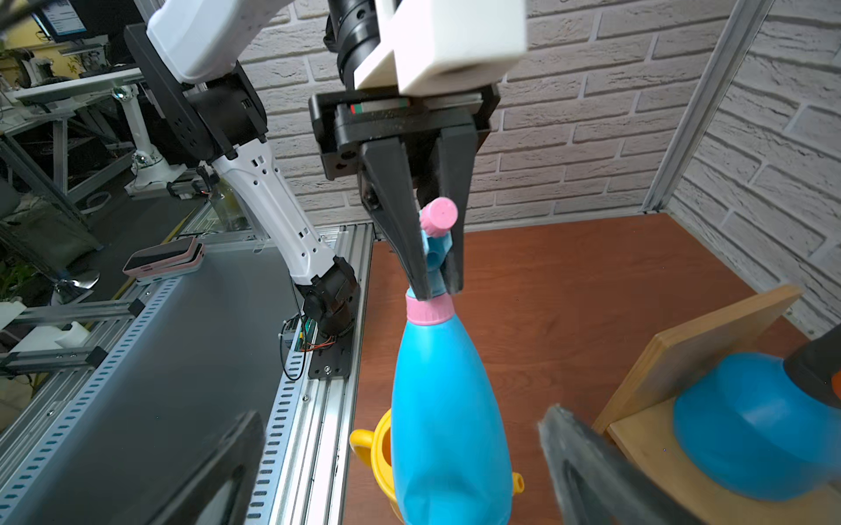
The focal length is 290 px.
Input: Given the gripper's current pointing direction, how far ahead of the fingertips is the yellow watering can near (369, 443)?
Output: 14.2 cm
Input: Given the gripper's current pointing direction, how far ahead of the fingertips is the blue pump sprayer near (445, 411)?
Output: 5.3 cm
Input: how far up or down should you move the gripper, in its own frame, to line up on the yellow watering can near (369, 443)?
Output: down 22.7 cm
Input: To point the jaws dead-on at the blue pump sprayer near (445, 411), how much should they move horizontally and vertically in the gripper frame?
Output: right 2.2 cm, down 6.2 cm
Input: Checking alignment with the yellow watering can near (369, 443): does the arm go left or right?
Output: left
